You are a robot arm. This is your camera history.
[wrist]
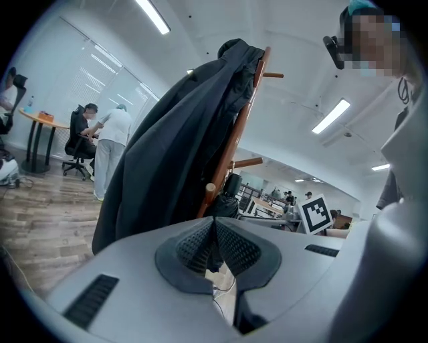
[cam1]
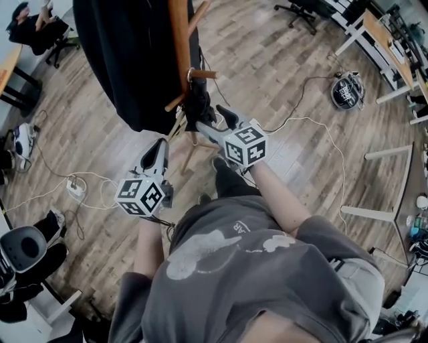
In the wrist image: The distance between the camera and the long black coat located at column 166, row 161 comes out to 0.18m.
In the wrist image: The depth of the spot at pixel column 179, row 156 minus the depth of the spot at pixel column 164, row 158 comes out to 0.03m.
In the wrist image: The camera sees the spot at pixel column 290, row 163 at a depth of 3.05m.
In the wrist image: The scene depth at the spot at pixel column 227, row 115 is 0.24m.
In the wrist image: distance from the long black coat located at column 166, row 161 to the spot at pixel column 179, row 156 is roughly 0.03m
